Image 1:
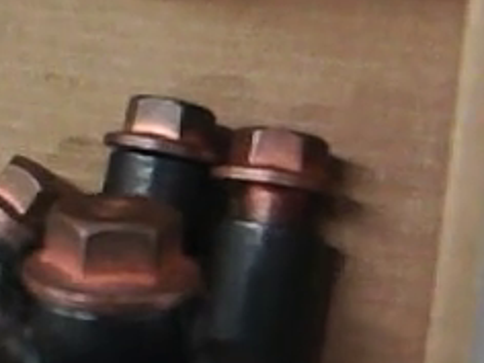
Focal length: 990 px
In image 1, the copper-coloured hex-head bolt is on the left.
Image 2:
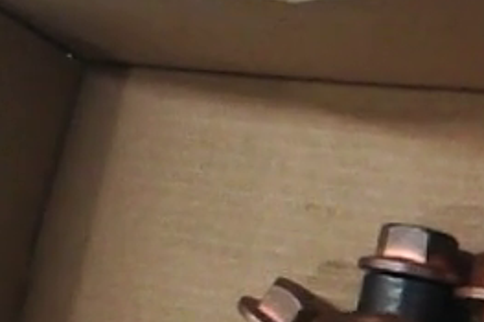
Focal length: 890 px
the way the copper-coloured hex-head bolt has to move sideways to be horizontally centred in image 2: left.
